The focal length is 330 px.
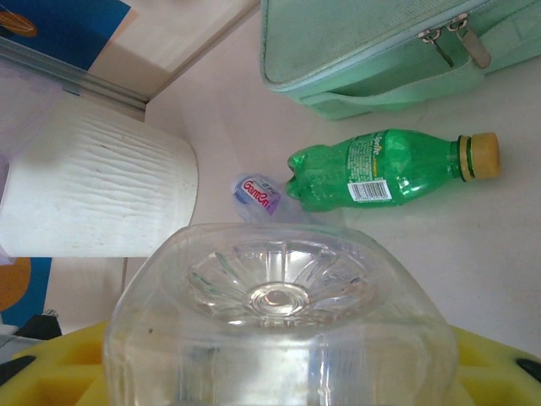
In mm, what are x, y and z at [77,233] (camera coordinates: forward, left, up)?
(431, 251, -39)

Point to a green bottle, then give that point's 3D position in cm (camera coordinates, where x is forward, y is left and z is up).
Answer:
(380, 169), at (23.8, -8.0, 2.4)

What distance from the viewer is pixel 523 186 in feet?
0.73

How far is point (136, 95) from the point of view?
79.3 centimetres

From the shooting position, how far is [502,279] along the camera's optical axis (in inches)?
8.70

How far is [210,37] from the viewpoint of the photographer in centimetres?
61.2

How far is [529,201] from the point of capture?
21.8 centimetres

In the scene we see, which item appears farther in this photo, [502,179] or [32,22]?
[32,22]

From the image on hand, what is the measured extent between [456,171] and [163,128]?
23.28 inches

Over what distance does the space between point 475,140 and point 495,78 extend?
0.07m

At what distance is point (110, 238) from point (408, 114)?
1.343 ft

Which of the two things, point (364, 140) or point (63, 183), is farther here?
point (63, 183)

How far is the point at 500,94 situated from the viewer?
0.24m

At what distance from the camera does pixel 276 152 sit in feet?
1.35

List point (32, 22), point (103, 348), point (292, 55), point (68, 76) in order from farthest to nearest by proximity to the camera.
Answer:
point (68, 76) → point (32, 22) → point (292, 55) → point (103, 348)

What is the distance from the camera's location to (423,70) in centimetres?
23.1

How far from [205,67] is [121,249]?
0.35 metres

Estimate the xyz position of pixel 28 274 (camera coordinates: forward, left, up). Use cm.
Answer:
(63.2, 46.2, -13.7)
